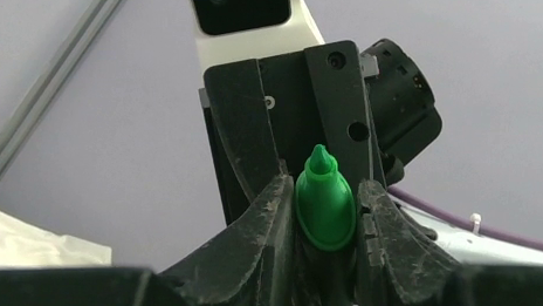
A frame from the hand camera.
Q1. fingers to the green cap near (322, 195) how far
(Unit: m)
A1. About 0.020 m from the green cap near (322, 195).

